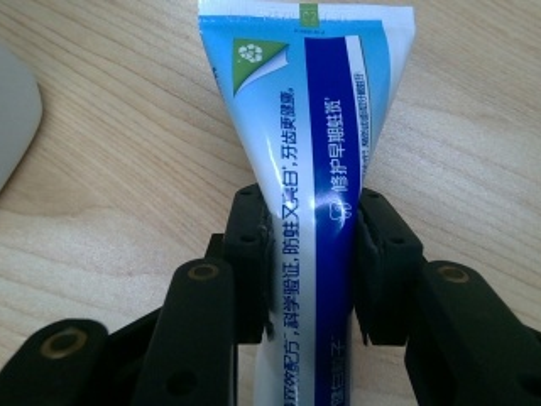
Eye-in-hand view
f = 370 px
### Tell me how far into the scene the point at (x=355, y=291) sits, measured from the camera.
Somewhere near 8.5 cm.

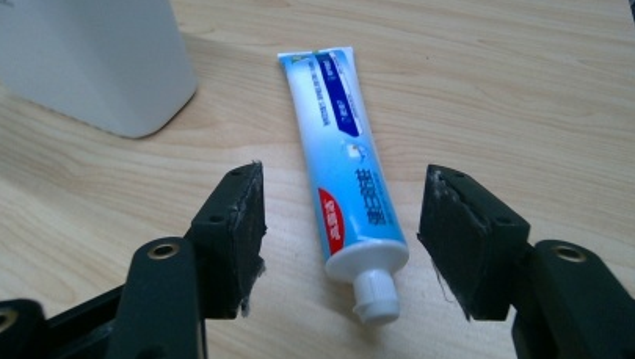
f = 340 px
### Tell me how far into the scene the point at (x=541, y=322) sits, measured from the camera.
Somewhere near 6.5 cm.

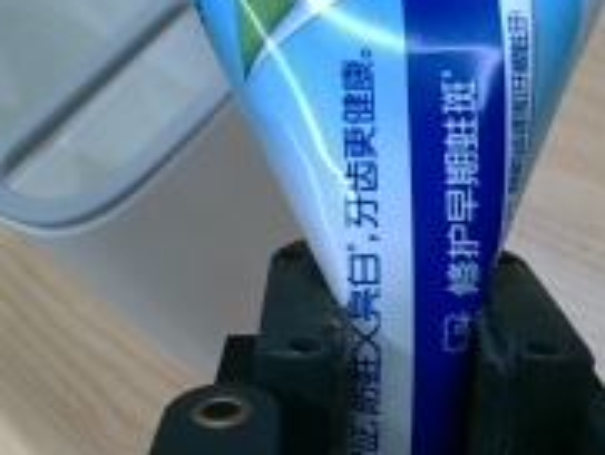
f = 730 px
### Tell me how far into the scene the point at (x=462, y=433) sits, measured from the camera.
Somewhere near 8.6 cm.

